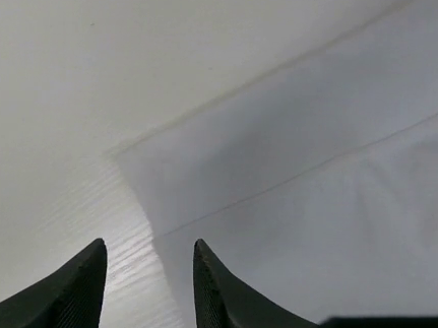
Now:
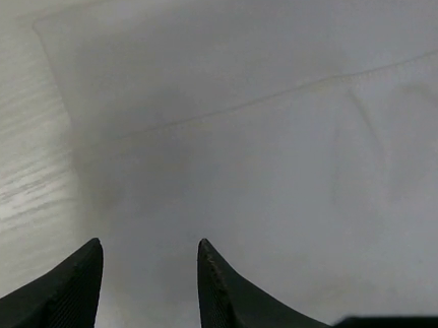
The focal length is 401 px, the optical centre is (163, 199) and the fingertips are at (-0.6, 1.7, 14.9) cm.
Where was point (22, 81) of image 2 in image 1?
[114, 194]
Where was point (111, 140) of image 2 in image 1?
[179, 227]
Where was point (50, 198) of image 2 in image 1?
[141, 274]
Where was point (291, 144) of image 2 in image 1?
[324, 209]
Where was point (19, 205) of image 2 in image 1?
[121, 282]
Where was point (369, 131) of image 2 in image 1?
[392, 188]
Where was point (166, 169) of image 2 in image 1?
[224, 242]
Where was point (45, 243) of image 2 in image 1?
[142, 307]
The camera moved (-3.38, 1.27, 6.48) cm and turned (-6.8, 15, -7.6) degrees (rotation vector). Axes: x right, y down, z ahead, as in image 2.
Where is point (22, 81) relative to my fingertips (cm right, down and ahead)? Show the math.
Match in image 1: (114, 194)
Lens distortion: small
With the camera's turn undone = (114, 194) rotated by (6.8, -15, 7.6) degrees = (5, 130)
Parallax in y = 130 − 81 = 49 px
Pixels from centre = 130 − 199 = -69 px
Depth = (focal length × move down − pixels from centre × move ahead) / parallax = (401 × 1.27 − (-69) × 6.48) / 49 = (509.27 − (-447.12)) / 49 = 956.39 / 49 = 19.5 cm
Right of the camera = (x − centre x) × depth / focal length = (22 − 163) × 19.5 / 401 = -6.9 cm
Down from the camera = (y − centre y) × depth / focal length = (81 − 199) × 19.5 / 401 = -5.7 cm
Offset = (right, down, depth) − fingertips = (-6.9, -5.7, 19.5) − (-0.6, 1.7, 14.9) = (-6.3, -7.4, 4.6) cm
Would closing now pinch that exact spot? no
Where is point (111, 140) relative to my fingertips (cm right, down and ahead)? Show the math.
Match in image 1: (179, 227)
Lens distortion: small
With the camera's turn undone = (179, 227) rotated by (6.8, -15, 7.6) degrees = (72, 174)
Parallax in x = 72 − 111 = -39 px
Pixels from centre = 72 − 163 = -91 px
Depth = (focal length × move right − pixels from centre × move ahead) / parallax = (401 × (-3.38) − (-91) × 6.48) / (-39) = (-1355.38 − (-589.68)) / (-39) = -765.7 / (-39) = 19.6 cm
Right of the camera = (x − centre x) × depth / focal length = (111 − 163) × 19.6 / 401 = -2.5 cm
Down from the camera = (y − centre y) × depth / focal length = (140 − 199) × 19.6 / 401 = -2.9 cm
Offset = (right, down, depth) − fingertips = (-2.5, -2.9, 19.6) − (-0.6, 1.7, 14.9) = (-1.9, -4.6, 4.7) cm
Would closing now pinch that exact spot? no
